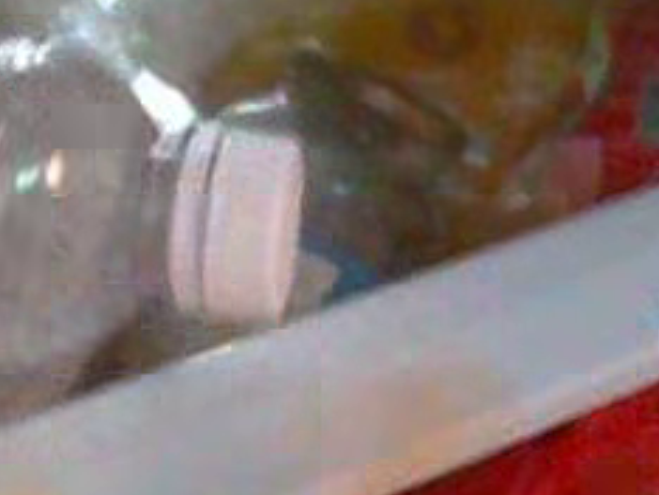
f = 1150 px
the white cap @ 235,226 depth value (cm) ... 16.8
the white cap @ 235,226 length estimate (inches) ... 1.1
